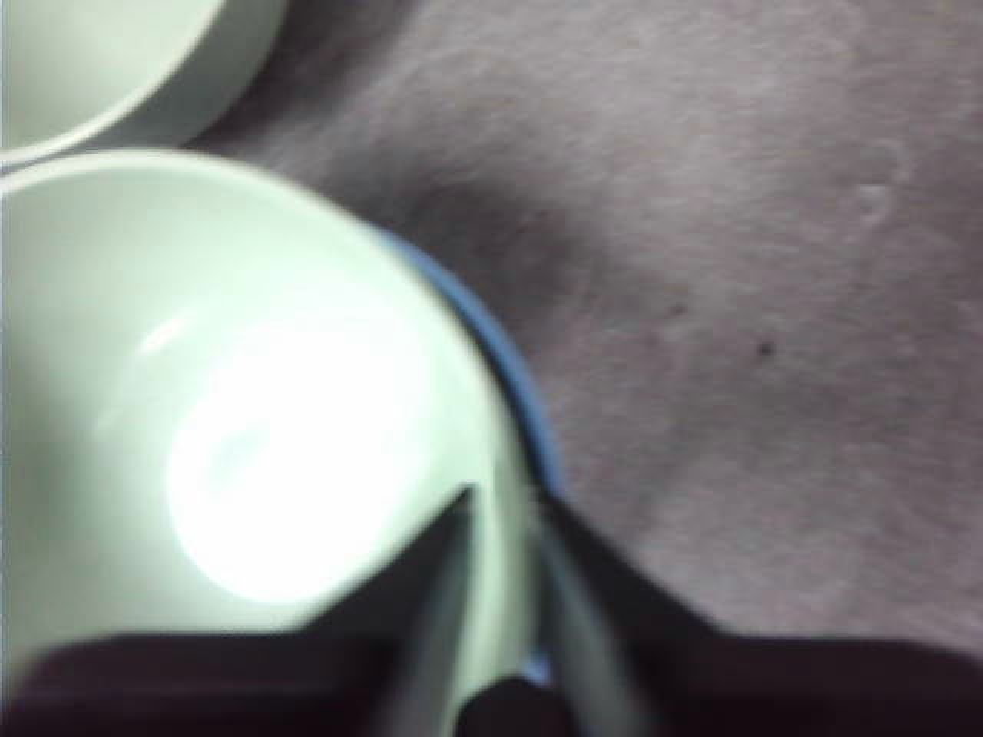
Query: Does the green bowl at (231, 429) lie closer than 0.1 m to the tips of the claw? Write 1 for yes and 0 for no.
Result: 1
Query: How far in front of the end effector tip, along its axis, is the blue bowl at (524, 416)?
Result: 1.9 cm
